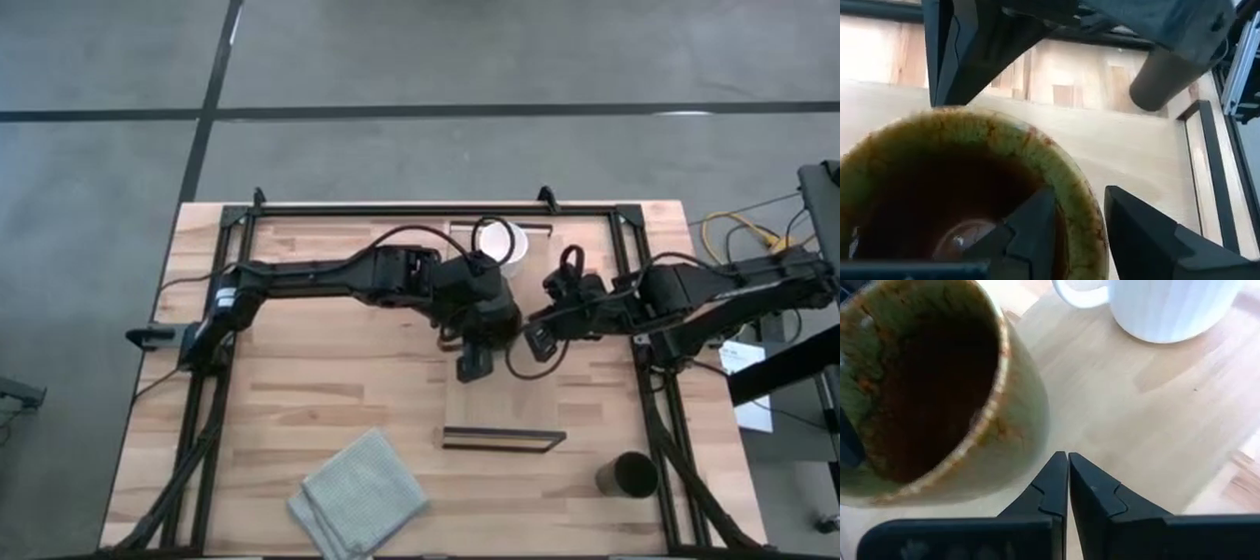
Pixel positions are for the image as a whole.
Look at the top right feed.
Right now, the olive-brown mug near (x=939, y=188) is 5.6 centimetres from the gripper tips.
